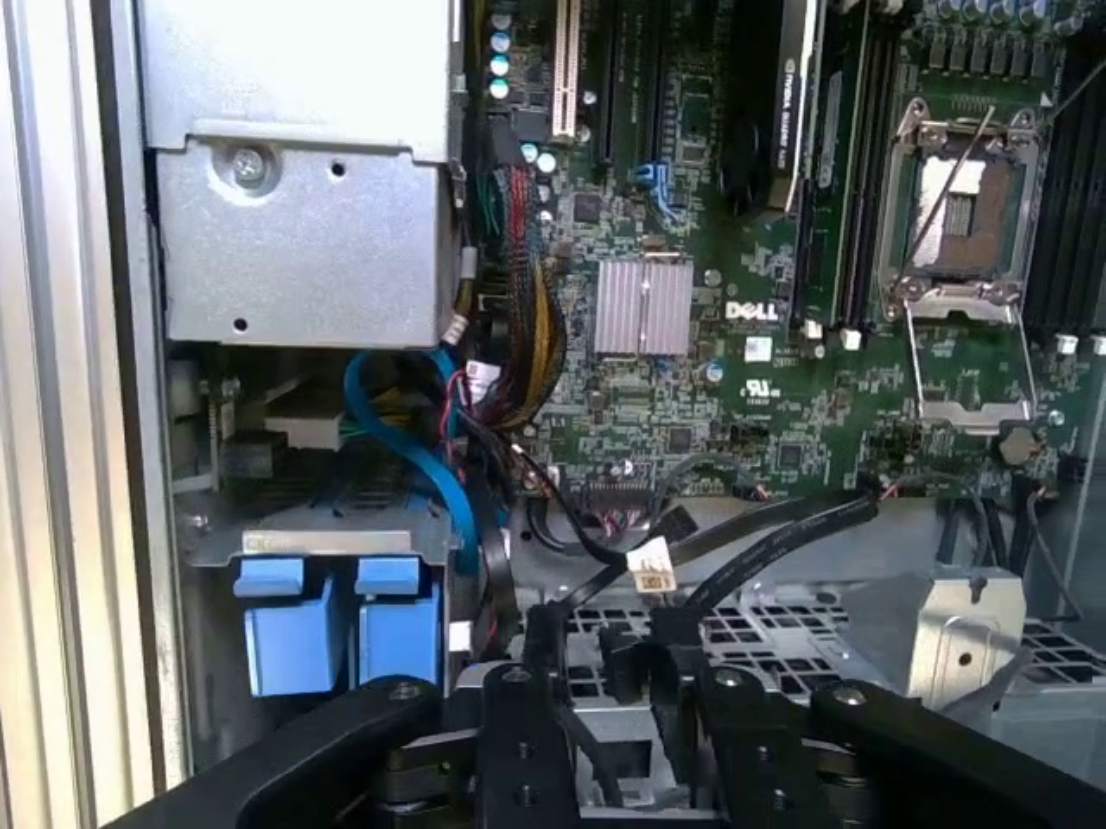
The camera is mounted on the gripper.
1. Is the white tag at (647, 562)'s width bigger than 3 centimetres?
No
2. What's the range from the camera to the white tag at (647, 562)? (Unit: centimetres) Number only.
21.7
